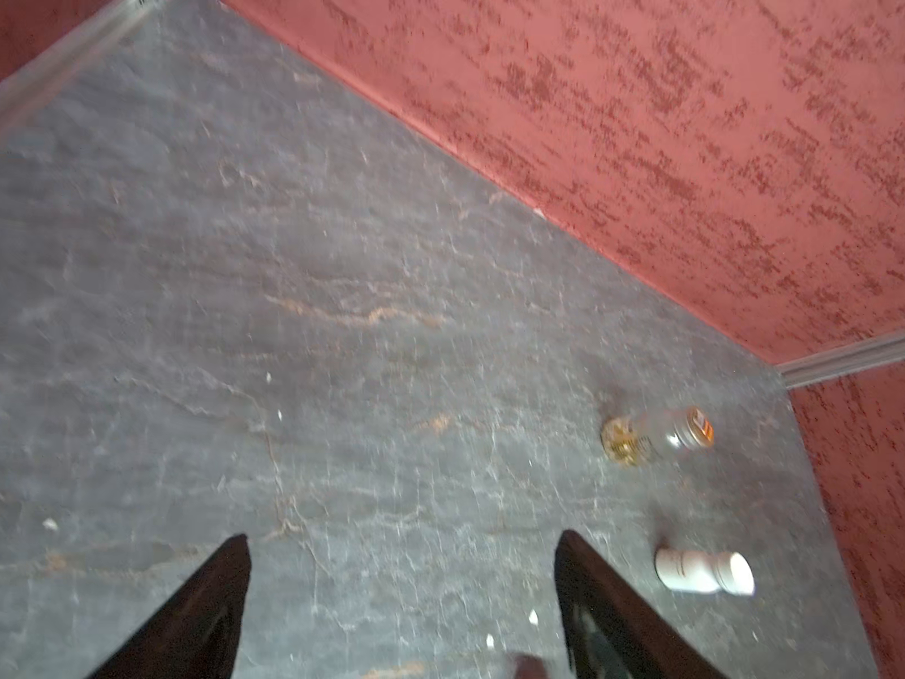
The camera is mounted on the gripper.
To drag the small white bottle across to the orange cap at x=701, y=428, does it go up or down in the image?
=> up
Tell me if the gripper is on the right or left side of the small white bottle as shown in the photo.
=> left
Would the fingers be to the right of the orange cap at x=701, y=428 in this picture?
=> no
